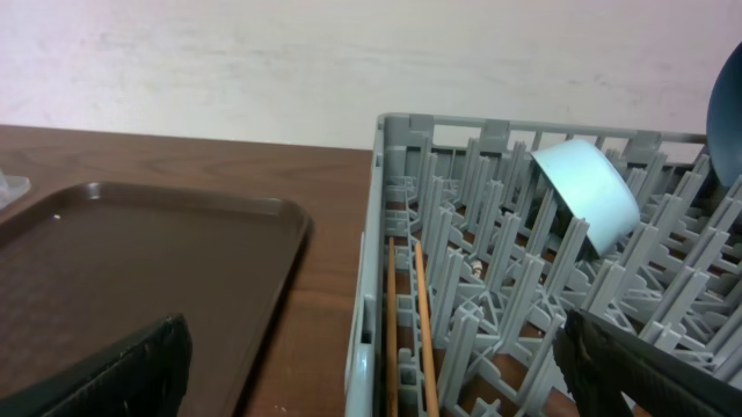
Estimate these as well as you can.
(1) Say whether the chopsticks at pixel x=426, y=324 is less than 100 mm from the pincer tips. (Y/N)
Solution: N
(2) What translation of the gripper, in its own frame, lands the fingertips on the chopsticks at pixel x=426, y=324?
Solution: right 43 mm, down 129 mm, forward 151 mm
